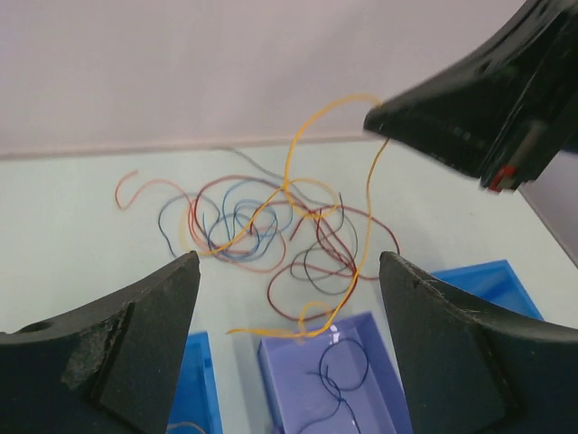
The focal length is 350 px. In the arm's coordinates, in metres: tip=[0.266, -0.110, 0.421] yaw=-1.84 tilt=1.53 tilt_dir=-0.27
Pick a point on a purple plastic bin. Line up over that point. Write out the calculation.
Purple plastic bin: at (300, 401)
Where the gripper would land: (240, 416)
Error right in the image: about 0.082 m
Error up in the image: about 0.019 m
Image right, in the arm's axes = (cos(yaw), sin(yaw)) = (cos(-1.84), sin(-1.84)) = (-0.266, -0.964)
Image up, in the arm's axes = (-sin(yaw), cos(yaw)) = (0.964, -0.266)
Move = error right * image right + error up * image up = 0.082 * (-0.266, -0.964) + 0.019 * (0.964, -0.266) = (-0.003, -0.084) m
Goal = tip + move = (0.266, -0.110) + (-0.003, -0.084) = (0.263, -0.194) m
Distance to move = sqrt((-0.003)^2 + (-0.084)^2) = 0.084 m
Lined up before moving (within 0.02 m)? 0.084 >= 0.02, so no
